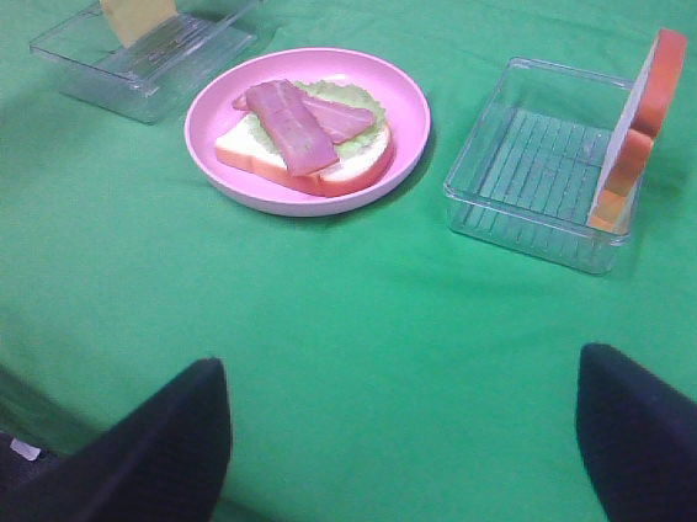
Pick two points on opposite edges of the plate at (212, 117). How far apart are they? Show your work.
Real size ≈ 20.2 cm
Edge pixels: (185, 132), (429, 132)
Size in the image = 429 − 185 = 244 px
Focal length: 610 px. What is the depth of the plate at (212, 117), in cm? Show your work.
Depth = focal length × real size ÷ size in the image = 610 × 20.2 ÷ 244 = 50.5 cm
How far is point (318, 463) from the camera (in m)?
0.359
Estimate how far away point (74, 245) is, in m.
0.465
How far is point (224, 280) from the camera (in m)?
0.444
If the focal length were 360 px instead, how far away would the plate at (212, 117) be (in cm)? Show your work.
Depth = focal length × real size ÷ size in the image = 360 × 20.2 ÷ 244 = 29.8 cm
